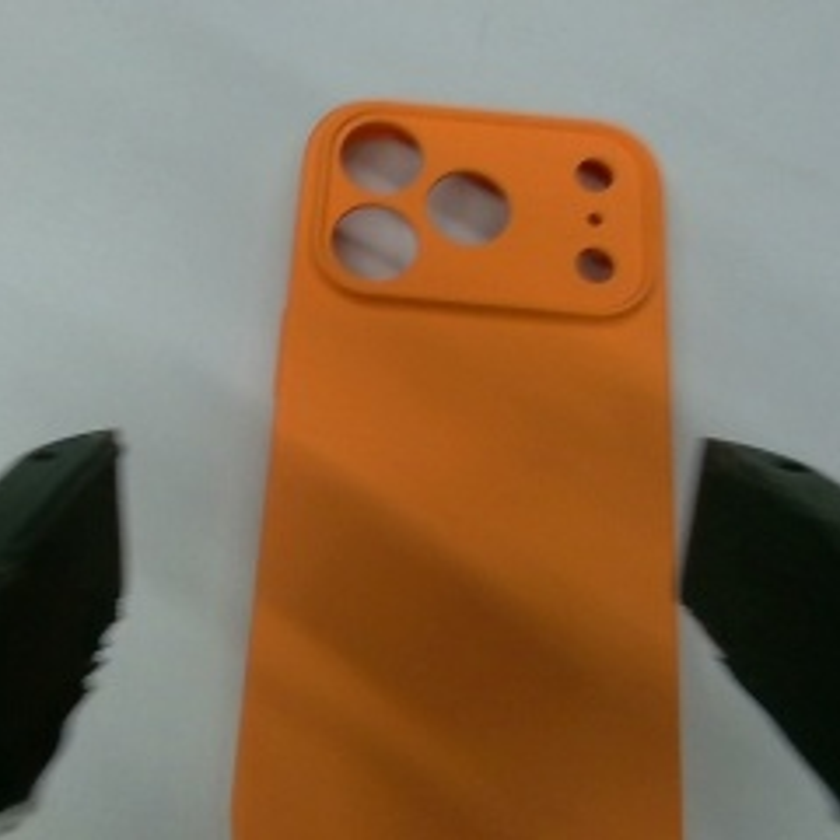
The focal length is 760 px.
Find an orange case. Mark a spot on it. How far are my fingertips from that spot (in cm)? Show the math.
Where the fingertips would meet: pixel (390, 464), depth ≈ 11.2 cm
Orange case: pixel (460, 712), depth ≈ 13.4 cm
Ahead = object depth − fingertip depth = 13.4 − 11.2 = 2.2 cm
Right of the fingertips ≈ 1.4 cm
Down from the fingertips ≈ 4.5 cm
Distance = √(ahead² + right² + down²) = √(2.2² + 1.4² + 4.5²) = 5.2 cm
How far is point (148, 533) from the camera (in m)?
0.145
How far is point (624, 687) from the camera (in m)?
0.136
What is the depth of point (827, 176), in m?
0.166
